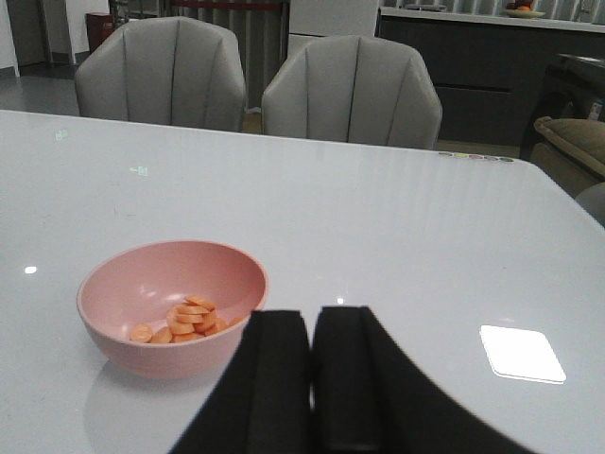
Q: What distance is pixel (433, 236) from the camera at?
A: 58 centimeters
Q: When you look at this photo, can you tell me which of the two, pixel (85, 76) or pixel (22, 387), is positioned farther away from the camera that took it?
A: Pixel (85, 76)
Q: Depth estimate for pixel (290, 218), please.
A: 60 centimeters
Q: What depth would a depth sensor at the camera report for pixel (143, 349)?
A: 29 centimeters
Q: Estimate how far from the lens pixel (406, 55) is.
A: 126 centimeters
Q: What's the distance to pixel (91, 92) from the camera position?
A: 128 centimeters
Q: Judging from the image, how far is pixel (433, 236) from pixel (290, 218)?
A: 18 centimeters
